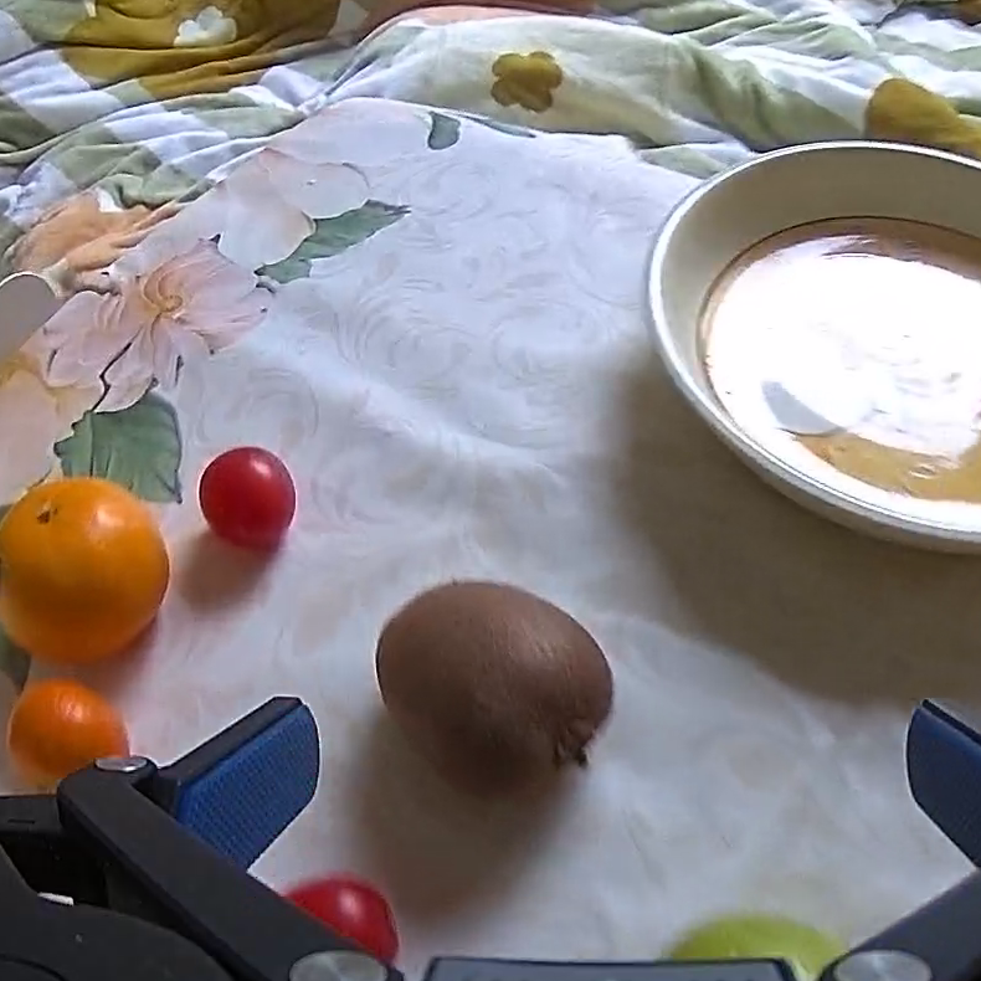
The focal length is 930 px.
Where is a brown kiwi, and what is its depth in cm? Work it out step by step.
Position in the image: (493, 679)
Opposite edges: (419, 753), (569, 615)
Span in pixels = sqrt((569 - 419)**2 + (753 - 615)**2) = 204 px
Physical span ~ 4.9 cm
Distance from the camera = focal length * physical span / span in pixels = 930 * 4.9 / 204 = 22.3 cm
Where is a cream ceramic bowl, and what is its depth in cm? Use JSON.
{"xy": [796, 186], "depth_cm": 34.7}
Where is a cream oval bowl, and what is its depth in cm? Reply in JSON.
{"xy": [893, 327], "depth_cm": 32.0}
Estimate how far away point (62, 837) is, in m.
0.08
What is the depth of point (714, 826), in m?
0.22
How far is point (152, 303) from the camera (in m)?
0.35
